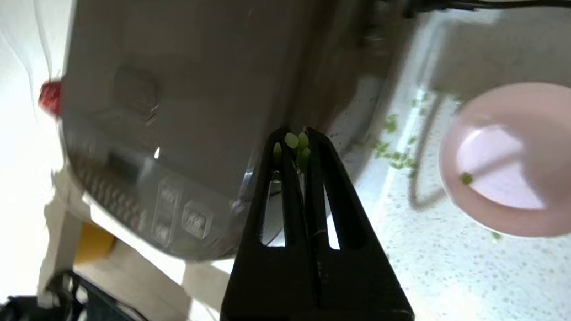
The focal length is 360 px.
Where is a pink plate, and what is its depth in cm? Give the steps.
Location: (529, 140)
Endpoints: (527, 83), (527, 236)
Span in the image = 236 - 83 = 153 px
Physical span ≈ 12.8 cm
Distance from the camera = focal length * physical span / span in the image = 360 * 12.8 / 153 = 30.1 cm
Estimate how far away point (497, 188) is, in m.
0.319
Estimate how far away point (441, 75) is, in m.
0.349
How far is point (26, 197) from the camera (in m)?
0.732
